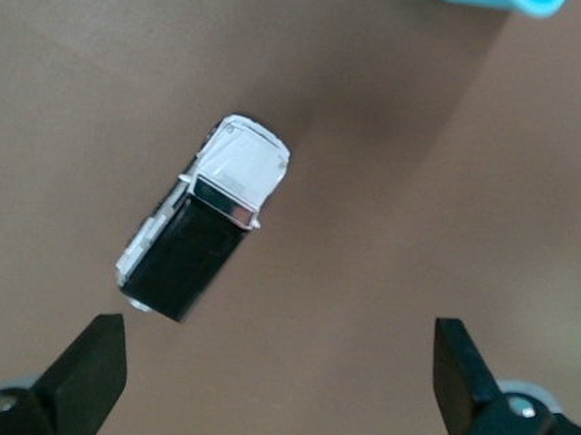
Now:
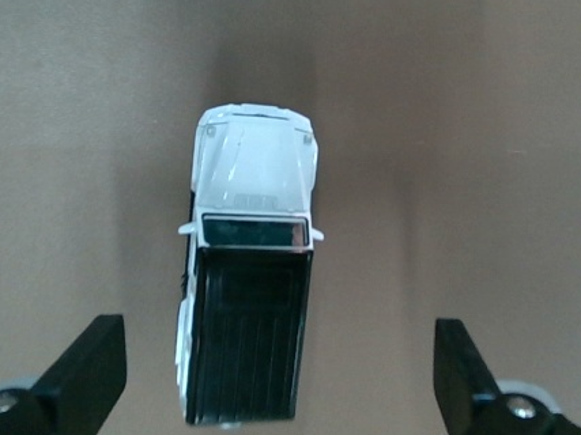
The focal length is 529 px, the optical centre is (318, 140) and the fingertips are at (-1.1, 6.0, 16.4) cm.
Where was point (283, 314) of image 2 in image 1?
[213, 257]
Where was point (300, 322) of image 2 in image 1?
[219, 268]
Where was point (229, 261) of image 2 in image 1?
[199, 210]
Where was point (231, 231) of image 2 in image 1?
[209, 193]
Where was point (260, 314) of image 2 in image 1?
[199, 250]
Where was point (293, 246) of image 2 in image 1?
[239, 222]
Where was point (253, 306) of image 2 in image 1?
[197, 243]
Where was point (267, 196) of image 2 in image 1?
[240, 185]
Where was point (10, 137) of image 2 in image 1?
[107, 63]
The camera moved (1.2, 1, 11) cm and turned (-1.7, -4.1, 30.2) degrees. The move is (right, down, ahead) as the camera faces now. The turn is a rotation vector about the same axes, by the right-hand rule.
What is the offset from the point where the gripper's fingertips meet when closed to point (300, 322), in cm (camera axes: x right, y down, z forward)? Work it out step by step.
Match in image 1: (219, 268)
Lens distortion: small
With the camera's turn undone = (219, 268) rotated by (1.7, 4.1, -30.2) degrees = (329, 274)
Shift in y = 274 - 322 = -48 px
Pixels from centre = 274 - 140 = 134 px
Depth = (focal length * move down - pixels from centre * move ahead) / shift = (529 * 1 - 134 * 11) / (-48) = (529 - 1474) / (-48) = -945 / (-48) = 19.7 cm
Right of the camera = (x - centre x) * depth / focal length = (300 - 318) * 19.7 / 529 = -0.7 cm
Down from the camera = (y - centre y) * depth / focal length = (322 - 140) * 19.7 / 529 = 6.8 cm
From the fingertips = (right, down, depth) - fingertips = (-0.7, 6.8, 19.7) - (-1.1, 6.0, 16.4) = (0.4, 0.8, 3.3) cm
Between the fingers? no
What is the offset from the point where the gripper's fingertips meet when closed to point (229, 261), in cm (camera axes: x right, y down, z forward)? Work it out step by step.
Match in image 1: (199, 210)
Lens distortion: small
With the camera's turn undone = (199, 210) rotated by (1.7, 4.1, -30.2) degrees = (283, 234)
Shift in x = 283 - 229 = 54 px
Pixels from centre = 283 - 318 = -35 px
Depth = (focal length * move right - pixels from centre * move ahead) / shift = (529 * 1.2 - (-35) * 11) / 54 = (634.8 - (-385)) / 54 = 1019.8 / 54 = 18.9 cm
Right of the camera = (x - centre x) * depth / focal length = (229 - 318) * 18.9 / 529 = -3.2 cm
Down from the camera = (y - centre y) * depth / focal length = (261 - 140) * 18.9 / 529 = 4.3 cm
From the fingertips = (right, down, depth) - fingertips = (-3.2, 4.3, 18.9) - (-1.1, 6.0, 16.4) = (-2.1, -1.7, 2.5) cm
Between the fingers? no
